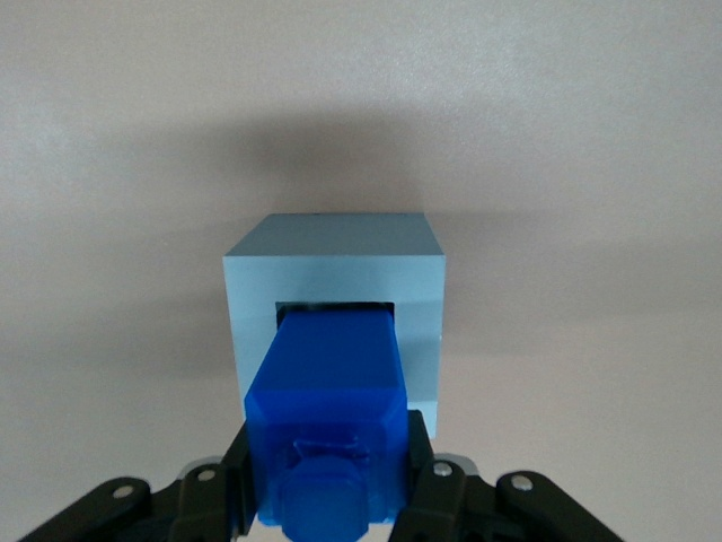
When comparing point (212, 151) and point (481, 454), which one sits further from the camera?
point (481, 454)

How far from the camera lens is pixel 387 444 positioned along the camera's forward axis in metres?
0.118

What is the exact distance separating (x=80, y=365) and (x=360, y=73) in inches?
10.09

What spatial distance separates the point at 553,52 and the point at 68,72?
253 mm

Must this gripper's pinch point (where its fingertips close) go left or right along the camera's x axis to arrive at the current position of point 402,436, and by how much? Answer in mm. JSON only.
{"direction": "right", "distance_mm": 20}

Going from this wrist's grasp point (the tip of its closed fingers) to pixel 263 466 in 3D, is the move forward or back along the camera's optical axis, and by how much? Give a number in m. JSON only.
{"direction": "back", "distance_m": 0.035}

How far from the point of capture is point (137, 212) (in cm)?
25.2

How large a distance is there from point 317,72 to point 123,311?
0.187 m

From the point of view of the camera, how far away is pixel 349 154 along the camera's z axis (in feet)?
0.783

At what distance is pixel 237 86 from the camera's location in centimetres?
22.8

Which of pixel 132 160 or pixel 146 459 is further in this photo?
pixel 146 459

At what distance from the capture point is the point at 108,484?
0.328ft

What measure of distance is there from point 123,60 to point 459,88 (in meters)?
0.176

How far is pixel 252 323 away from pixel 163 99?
5.31 inches

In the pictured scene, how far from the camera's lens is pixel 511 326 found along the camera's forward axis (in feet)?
0.887

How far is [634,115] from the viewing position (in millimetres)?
229

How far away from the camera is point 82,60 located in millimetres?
225

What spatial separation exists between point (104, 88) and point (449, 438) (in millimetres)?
298

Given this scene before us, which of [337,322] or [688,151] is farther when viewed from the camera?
[688,151]

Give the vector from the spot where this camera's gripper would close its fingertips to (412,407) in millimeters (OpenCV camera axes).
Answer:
(31, 10, 48)

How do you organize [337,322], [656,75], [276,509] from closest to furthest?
1. [276,509]
2. [337,322]
3. [656,75]

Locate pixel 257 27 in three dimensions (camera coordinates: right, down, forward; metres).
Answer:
(-0.055, -0.124, 0.219)

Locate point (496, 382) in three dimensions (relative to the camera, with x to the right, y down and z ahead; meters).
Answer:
(0.086, 0.072, 0.284)

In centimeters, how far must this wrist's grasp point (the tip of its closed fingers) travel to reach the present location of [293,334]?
3.5

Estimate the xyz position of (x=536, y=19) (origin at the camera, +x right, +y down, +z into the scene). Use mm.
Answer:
(85, -126, 215)

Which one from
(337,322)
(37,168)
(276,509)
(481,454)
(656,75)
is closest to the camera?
(276,509)

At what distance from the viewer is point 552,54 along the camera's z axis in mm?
220
